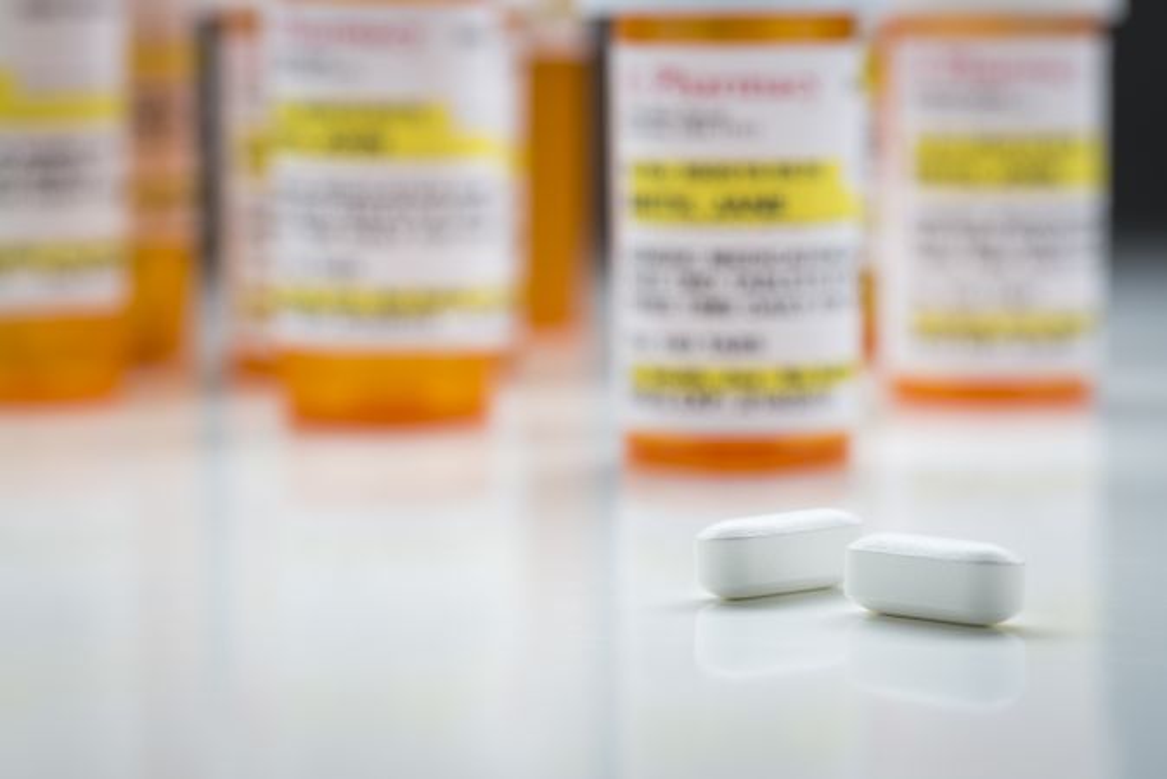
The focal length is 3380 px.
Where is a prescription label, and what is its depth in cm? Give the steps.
Pixel: (736, 238)
Opposite edges: (736, 47), (736, 435)
Size in the image = 435 - 47 = 388 px
True size ≈ 5.0 cm
Depth = focal length * true size / size in the image = 3380 * 5.0 / 388 = 43.6 cm
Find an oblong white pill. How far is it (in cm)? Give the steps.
Pixel: (935, 579)
Opposite edges: (847, 568), (1024, 589)
Size in the image = sqrt((1024 - 847)^2 + (589 - 568)^2) = 178 px
True size ≈ 1.8 cm
Depth = focal length * true size / size in the image = 3380 * 1.8 / 178 = 34.2 cm
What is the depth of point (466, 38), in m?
0.470
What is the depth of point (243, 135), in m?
0.544
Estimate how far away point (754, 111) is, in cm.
42.7
